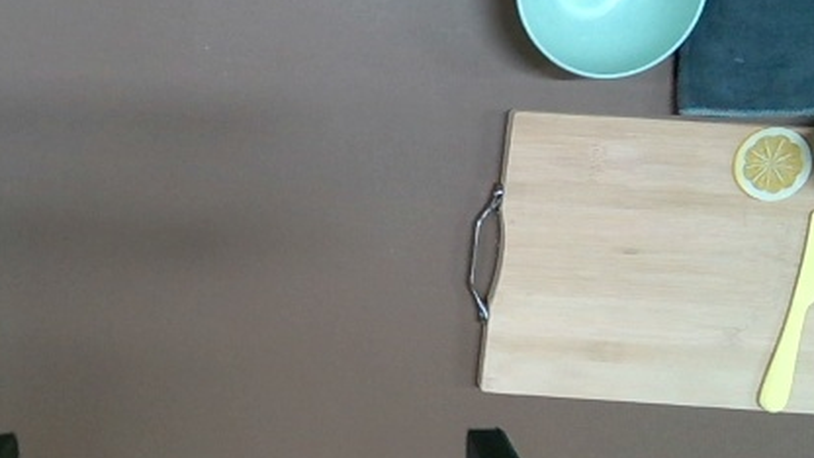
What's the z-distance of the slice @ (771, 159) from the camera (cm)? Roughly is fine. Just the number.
58
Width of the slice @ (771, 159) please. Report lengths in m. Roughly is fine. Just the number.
0.06
